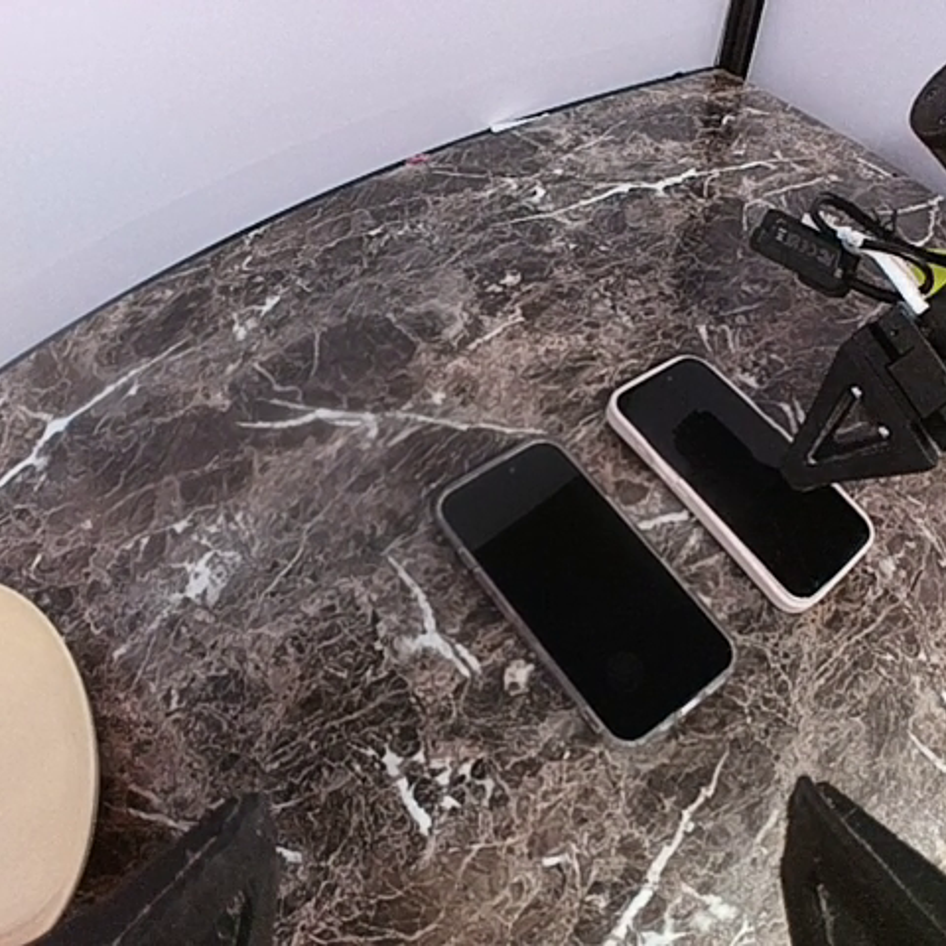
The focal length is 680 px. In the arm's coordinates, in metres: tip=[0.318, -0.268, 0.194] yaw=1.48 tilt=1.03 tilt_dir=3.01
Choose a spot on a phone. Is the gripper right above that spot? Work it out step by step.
Phone: at (613, 621)
Going straight down, the gripper lands at: (509, 868)
Offset right in the image ≈ 0.047 m
Offset up in the image ≈ 0.106 m
Image right, in the arm's axes = (cos(yaw), sin(yaw)) = (cos(1.48), sin(1.48)) = (0.091, 0.996)
Image up, in the arm's axes = (-sin(yaw), cos(yaw)) = (-0.996, 0.091)
Move = offset right * image right + offset up * image up = 0.047 * (0.091, 0.996) + 0.106 * (-0.996, 0.091) = (-0.101, 0.056) m
Goal = tip + move = (0.318, -0.268) + (-0.101, 0.056) = (0.217, -0.212) m
Length of the move = sqrt((-0.101)^2 + 0.056^2) = 0.115 m
Lined up (within 0.02 m)? 0.115 >= 0.02, so no
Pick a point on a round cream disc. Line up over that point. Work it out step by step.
Round cream disc: at (0, 753)
Going straight down, the gripper lands at: (509, 868)
Offset right in the image ≈ -0.245 m
Offset up in the image ≈ 0.023 m
Image right, in the arm's axes = (cos(yaw), sin(yaw)) = (cos(1.48), sin(1.48)) = (0.091, 0.996)
Image up, in the arm's axes = (-sin(yaw), cos(yaw)) = (-0.996, 0.091)
Move = offset right * image right + offset up * image up = -0.245 * (0.091, 0.996) + 0.023 * (-0.996, 0.091) = (-0.045, -0.242) m
Goal = tip + move = (0.318, -0.268) + (-0.045, -0.242) = (0.273, -0.510) m
Length of the move = sqrt((-0.045)^2 + (-0.242)^2) = 0.246 m
Lined up already (within 0.02 m)? 0.246 >= 0.02, so no
